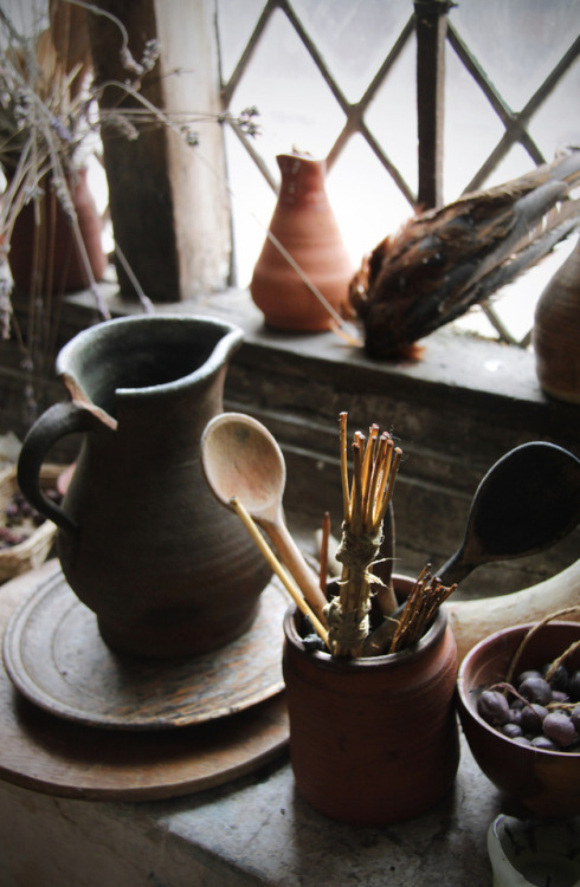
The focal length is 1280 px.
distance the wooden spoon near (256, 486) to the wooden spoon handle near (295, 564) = 6.3 cm.
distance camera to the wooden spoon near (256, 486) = 85.3 cm.
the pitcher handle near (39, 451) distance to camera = 86.7 cm.
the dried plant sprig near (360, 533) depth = 71.8 cm.
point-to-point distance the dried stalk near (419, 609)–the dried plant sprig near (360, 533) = 8.0 cm.
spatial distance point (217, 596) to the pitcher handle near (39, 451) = 16.4 cm.
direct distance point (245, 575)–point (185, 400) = 13.7 cm.
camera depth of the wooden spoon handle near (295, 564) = 82.5 cm.
